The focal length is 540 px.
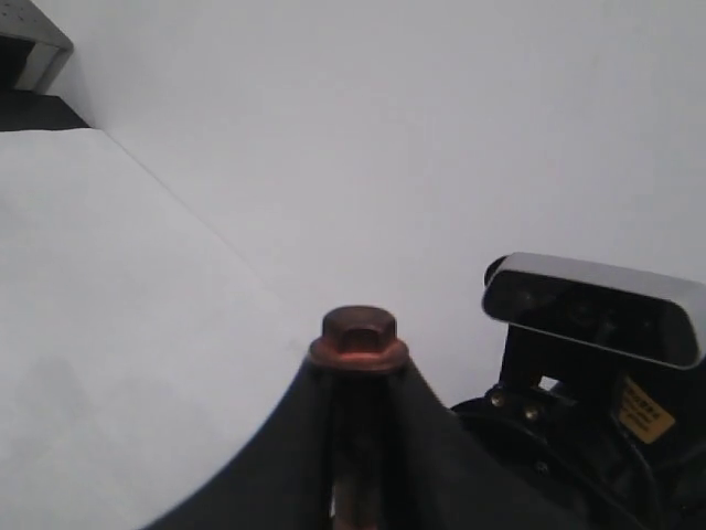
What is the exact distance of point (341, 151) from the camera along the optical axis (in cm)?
60.8

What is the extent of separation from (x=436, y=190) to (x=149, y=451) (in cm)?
36.2

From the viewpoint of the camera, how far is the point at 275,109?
0.625m

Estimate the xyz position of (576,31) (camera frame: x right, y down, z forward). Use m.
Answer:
(0.203, -0.192, 0.502)

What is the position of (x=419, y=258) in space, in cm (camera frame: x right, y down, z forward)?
(7.3, 1.9, 60.1)

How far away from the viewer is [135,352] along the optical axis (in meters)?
0.483

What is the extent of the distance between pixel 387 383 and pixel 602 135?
0.486m

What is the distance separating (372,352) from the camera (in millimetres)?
109

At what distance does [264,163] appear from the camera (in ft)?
2.113

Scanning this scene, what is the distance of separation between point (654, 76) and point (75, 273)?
549 mm

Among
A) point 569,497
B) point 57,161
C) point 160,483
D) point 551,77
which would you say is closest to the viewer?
point 569,497

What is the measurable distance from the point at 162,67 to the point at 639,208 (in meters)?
0.551

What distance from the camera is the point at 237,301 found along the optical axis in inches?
25.52

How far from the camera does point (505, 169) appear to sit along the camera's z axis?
55.0cm

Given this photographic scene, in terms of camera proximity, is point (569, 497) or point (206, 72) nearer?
point (569, 497)

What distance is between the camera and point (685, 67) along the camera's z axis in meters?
0.476

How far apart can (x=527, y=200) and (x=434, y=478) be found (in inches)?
20.12

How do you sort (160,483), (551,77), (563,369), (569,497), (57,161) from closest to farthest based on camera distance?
1. (569,497)
2. (563,369)
3. (160,483)
4. (551,77)
5. (57,161)

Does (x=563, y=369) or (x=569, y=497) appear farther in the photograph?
(x=563, y=369)

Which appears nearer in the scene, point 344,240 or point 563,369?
point 563,369

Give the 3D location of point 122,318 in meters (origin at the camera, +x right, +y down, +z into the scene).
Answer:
(-0.212, 0.071, 0.503)

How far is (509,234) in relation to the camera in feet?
1.843

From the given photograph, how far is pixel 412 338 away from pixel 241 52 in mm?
381
